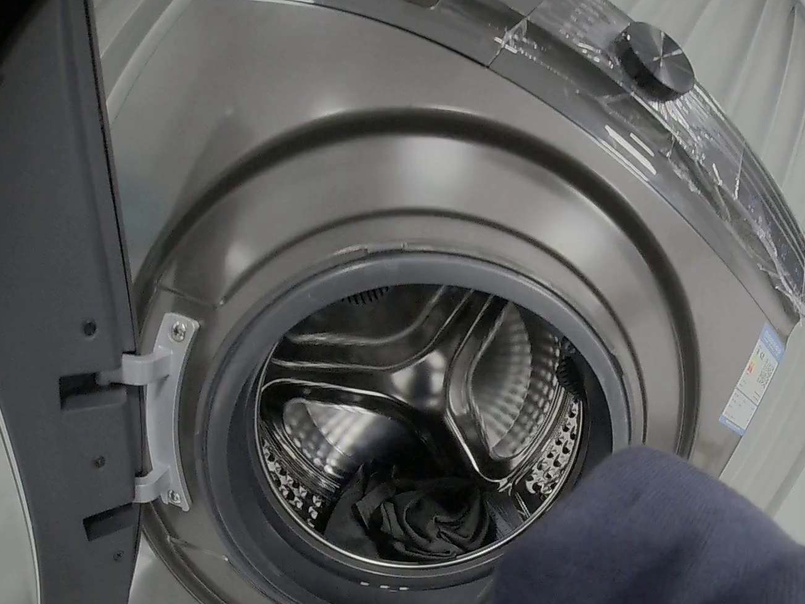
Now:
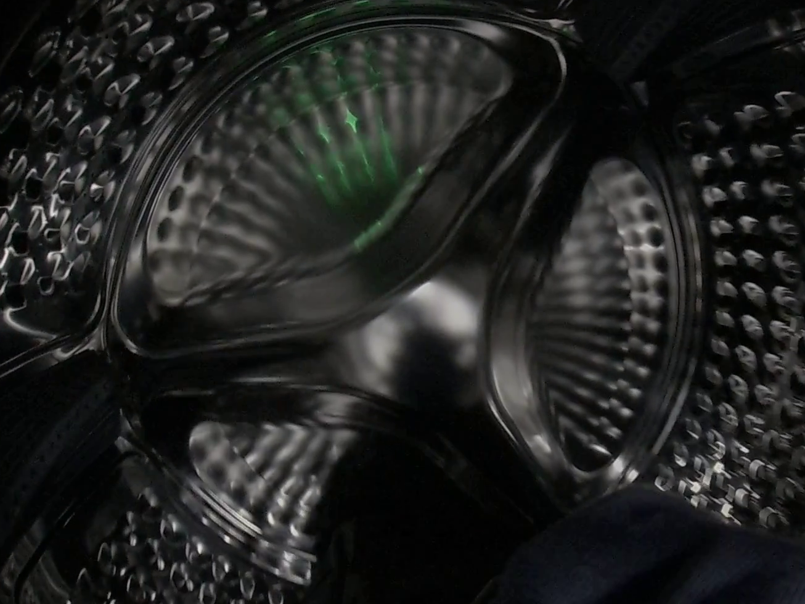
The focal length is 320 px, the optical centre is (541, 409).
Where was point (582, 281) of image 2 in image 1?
[501, 354]
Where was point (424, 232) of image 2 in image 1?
[426, 333]
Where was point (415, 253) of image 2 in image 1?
[421, 341]
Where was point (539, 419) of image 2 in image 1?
[472, 420]
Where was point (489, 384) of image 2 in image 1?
[448, 400]
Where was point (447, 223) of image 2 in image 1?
[436, 330]
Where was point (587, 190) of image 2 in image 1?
[506, 310]
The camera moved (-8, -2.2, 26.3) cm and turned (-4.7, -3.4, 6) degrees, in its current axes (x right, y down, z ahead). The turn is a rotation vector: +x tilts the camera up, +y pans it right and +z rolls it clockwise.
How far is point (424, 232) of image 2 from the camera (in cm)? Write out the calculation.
Match in image 1: (426, 333)
Lens distortion: too large to triangulate
Depth by eye ≈ 16.8 cm
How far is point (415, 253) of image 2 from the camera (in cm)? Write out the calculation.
Match in image 1: (421, 341)
Lens distortion: too large to triangulate
Depth by eye ≈ 17.1 cm
